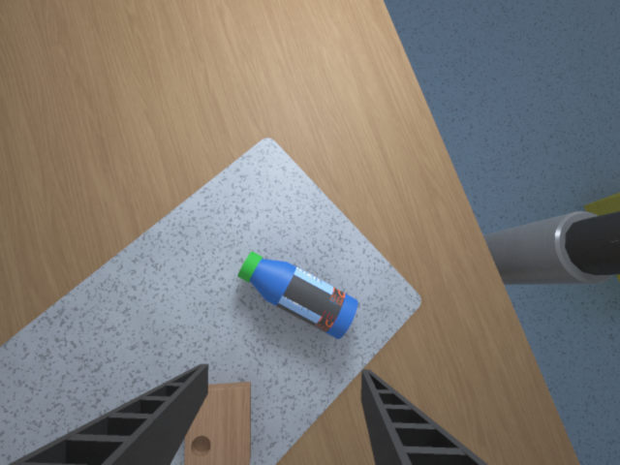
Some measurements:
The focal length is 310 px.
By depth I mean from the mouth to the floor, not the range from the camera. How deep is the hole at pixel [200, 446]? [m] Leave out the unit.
0.009
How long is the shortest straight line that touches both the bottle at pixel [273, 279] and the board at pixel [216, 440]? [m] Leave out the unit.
0.080
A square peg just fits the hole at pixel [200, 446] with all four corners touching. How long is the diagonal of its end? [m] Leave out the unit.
0.018
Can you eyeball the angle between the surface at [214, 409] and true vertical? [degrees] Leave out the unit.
90
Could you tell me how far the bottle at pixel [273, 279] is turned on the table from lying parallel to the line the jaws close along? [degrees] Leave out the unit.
26
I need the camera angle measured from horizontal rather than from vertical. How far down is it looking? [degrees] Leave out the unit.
78
